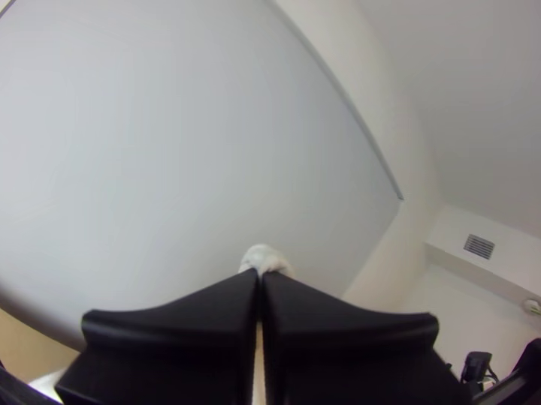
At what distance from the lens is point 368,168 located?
1136mm

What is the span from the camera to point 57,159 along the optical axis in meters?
0.520

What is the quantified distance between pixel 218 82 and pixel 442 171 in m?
1.587

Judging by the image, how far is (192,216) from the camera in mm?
766

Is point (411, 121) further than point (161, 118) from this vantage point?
Yes

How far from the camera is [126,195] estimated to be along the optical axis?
64.7cm

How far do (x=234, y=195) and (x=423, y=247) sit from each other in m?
1.588

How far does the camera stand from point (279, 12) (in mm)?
748

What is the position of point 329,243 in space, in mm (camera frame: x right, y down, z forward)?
(258, 178, 1106)

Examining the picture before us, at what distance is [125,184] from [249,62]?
533mm

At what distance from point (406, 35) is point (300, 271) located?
119.0 centimetres

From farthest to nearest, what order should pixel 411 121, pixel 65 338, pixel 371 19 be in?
pixel 411 121
pixel 371 19
pixel 65 338

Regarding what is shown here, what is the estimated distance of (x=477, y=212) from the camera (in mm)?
1508

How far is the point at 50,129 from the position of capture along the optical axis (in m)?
0.490

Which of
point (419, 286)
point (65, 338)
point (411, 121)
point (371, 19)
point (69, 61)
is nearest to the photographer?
point (69, 61)

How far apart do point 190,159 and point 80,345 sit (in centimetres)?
77.7

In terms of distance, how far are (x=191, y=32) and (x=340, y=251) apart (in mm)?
1062

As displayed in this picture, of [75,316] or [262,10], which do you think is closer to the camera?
[75,316]

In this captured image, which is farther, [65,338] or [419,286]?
[419,286]

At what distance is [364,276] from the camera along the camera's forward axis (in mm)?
1330

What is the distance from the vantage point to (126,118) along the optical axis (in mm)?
604

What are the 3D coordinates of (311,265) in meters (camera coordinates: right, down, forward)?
(0.177, 0.271, 1.081)

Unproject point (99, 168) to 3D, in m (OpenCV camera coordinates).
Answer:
(-0.463, -0.096, 0.592)
